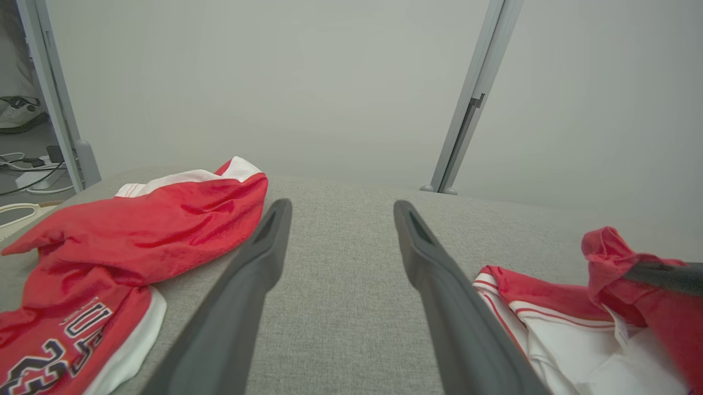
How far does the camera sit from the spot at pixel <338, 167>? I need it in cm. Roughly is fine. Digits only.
75
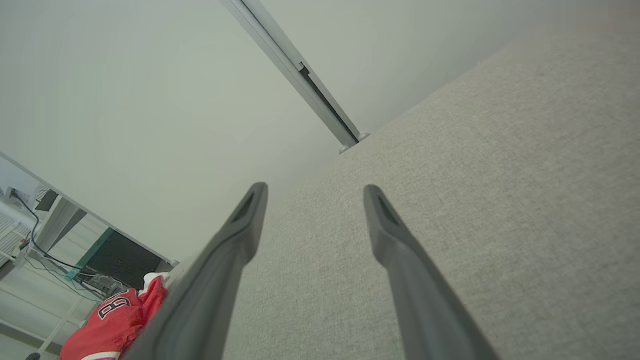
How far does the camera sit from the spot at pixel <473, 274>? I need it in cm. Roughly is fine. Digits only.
16
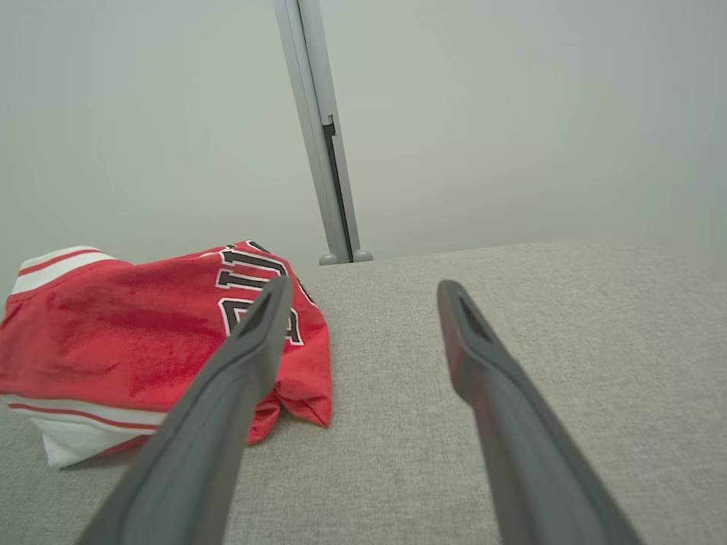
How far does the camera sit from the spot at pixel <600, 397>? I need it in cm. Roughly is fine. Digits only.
22
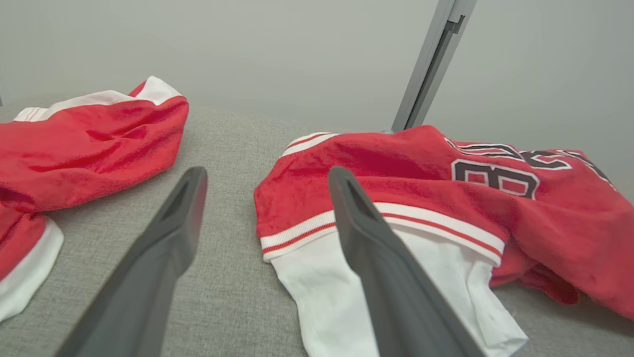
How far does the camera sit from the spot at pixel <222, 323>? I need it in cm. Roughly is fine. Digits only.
18
